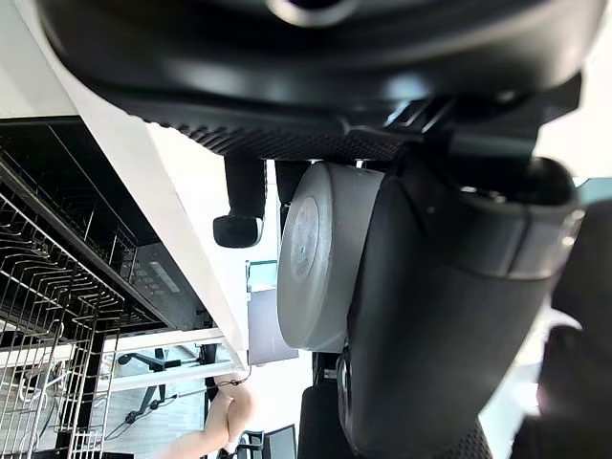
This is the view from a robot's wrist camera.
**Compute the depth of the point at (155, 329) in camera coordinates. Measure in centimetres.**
around 69.1 cm

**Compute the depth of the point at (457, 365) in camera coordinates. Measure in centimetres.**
around 5.3 cm

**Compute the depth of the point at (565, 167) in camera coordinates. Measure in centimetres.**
around 4.8 cm

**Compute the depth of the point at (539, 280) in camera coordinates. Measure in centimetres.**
around 4.5 cm

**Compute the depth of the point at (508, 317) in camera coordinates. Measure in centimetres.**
around 4.8 cm

